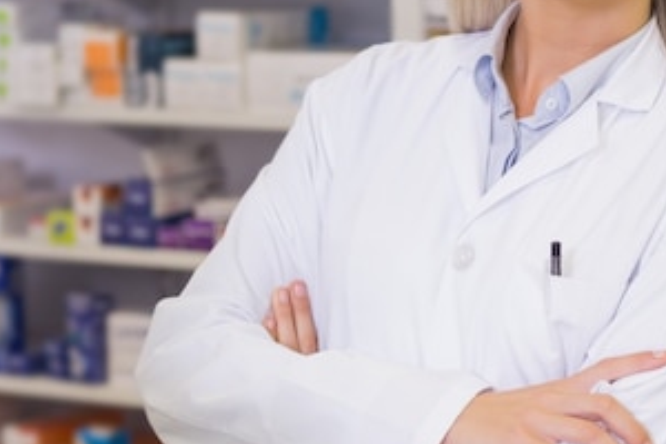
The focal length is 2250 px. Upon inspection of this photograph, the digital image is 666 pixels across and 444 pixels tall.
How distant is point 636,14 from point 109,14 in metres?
2.81

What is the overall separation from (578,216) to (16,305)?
119 inches

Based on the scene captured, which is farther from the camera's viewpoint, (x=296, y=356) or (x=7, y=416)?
(x=7, y=416)

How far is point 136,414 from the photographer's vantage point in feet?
17.1

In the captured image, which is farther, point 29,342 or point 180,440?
point 29,342

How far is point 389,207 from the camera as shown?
241cm

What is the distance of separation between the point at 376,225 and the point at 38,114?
261 centimetres

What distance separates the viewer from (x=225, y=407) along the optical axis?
233 centimetres

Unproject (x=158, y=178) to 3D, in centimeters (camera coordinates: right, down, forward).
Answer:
(-37, -9, 482)

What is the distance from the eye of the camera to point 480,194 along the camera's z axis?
237 centimetres

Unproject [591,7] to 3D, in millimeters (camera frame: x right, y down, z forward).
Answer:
(279, -231, 2414)

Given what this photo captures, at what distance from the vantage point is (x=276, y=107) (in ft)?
15.2

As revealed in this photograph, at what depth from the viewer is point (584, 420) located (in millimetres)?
2184

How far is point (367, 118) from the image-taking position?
253cm

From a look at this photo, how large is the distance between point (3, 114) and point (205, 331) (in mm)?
2610

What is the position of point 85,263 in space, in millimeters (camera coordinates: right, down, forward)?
(-580, 96, 5297)

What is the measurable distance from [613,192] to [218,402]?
0.46m

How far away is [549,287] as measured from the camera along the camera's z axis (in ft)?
7.48

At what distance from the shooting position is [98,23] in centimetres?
496

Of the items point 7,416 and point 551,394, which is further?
point 7,416

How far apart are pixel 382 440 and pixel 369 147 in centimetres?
41
